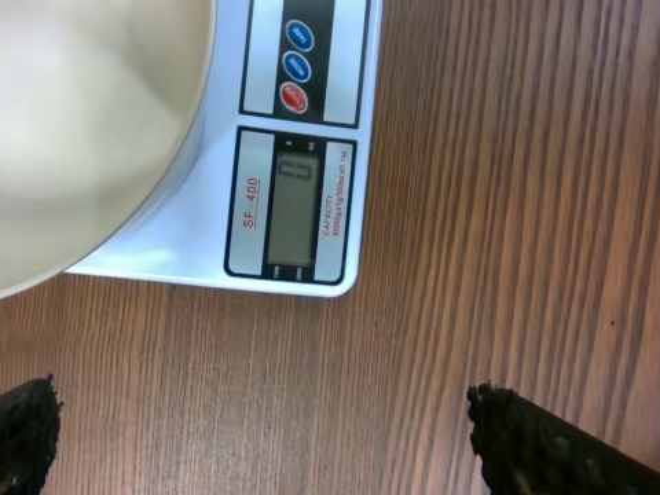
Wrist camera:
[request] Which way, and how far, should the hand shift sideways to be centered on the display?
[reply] Right: 0.8 cm
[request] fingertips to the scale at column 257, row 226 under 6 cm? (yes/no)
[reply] No
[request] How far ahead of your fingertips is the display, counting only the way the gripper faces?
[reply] 11.7 cm
